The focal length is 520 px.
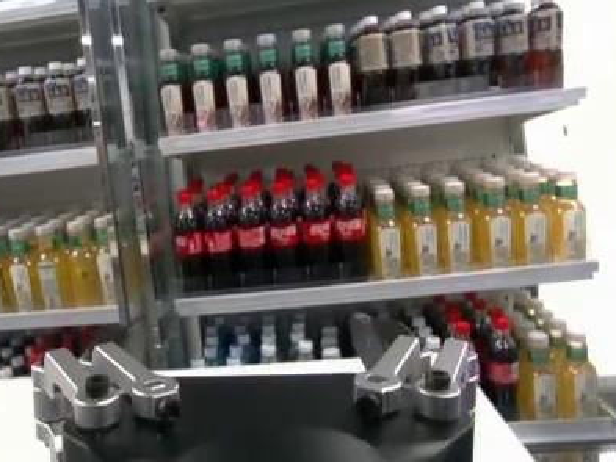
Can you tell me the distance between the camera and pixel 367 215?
47.29 inches

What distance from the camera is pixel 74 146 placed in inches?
44.74

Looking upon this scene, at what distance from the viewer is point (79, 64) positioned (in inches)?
44.00

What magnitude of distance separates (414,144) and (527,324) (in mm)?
541

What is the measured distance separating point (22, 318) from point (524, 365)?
110.7cm

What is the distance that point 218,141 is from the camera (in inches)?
43.88

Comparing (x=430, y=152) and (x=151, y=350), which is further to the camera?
(x=430, y=152)

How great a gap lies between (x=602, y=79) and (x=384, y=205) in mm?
782

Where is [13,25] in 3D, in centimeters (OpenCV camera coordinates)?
(-68.9, -48.2, 112.1)

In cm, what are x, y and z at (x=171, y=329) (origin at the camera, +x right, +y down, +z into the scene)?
(-29.7, 21.4, 110.4)

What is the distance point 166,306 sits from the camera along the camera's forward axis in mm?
1113

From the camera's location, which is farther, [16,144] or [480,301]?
[480,301]

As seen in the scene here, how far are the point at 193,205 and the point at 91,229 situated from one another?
0.257 metres

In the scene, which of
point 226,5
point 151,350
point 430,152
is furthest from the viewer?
point 430,152

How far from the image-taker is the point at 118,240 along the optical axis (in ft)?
3.322

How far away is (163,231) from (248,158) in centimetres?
36.6

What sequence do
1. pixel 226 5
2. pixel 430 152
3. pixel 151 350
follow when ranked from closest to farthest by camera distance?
pixel 151 350, pixel 226 5, pixel 430 152

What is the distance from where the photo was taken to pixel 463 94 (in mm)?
1142

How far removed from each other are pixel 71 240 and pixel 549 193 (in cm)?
104.4

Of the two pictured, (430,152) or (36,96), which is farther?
(430,152)

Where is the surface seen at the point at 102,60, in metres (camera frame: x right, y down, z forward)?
(-0.402, -0.335, 0.966)

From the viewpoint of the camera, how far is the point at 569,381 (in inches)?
45.13

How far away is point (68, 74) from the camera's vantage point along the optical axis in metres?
1.127
